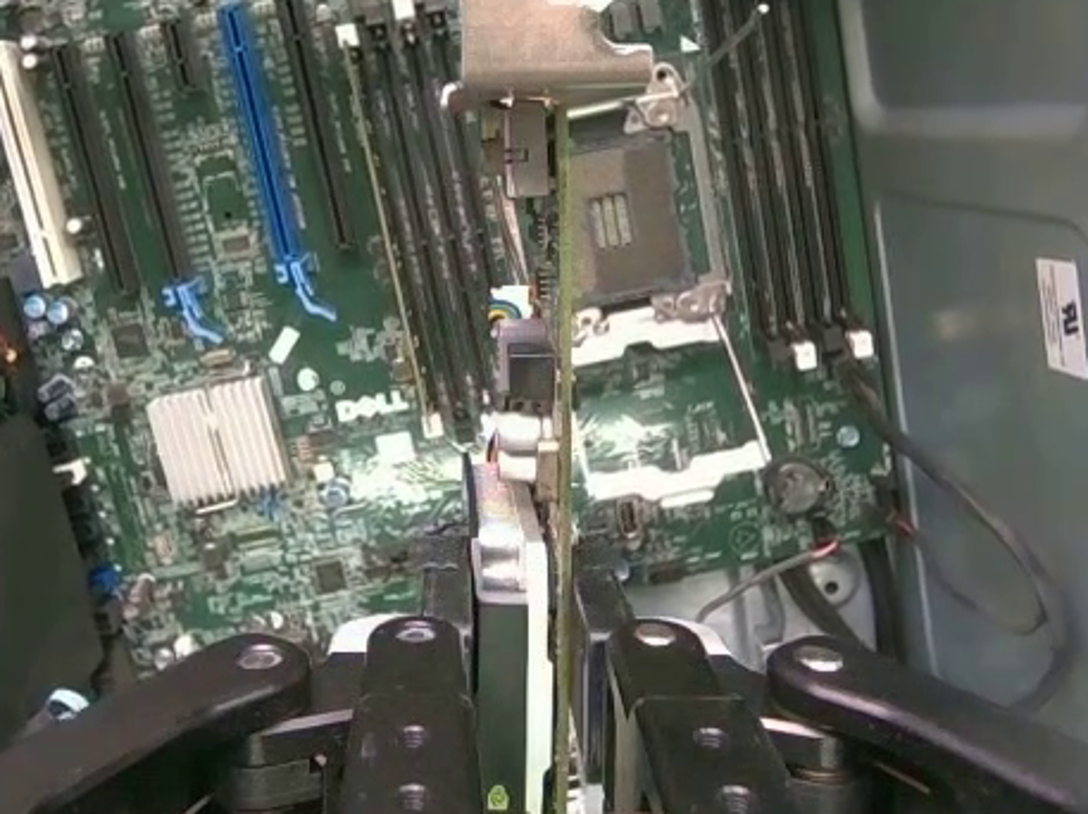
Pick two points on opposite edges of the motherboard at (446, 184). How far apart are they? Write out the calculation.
True span: about 30.8 cm
Endpoints: (3, 273), (843, 105)
Apparent span = sqrt((843 - 3)^2 + (273 - 105)^2) = 857 px
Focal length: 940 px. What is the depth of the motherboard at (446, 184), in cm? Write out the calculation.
Depth = focal length * true span / apparent span = 940 * 30.8 / 857 = 33.8 cm
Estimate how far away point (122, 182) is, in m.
0.334
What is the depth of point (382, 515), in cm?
35.7
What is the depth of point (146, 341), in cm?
34.5
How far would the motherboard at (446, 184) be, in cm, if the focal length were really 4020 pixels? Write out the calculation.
Depth = focal length * true span / apparent span = 4020 * 30.8 / 857 = 144.5 cm
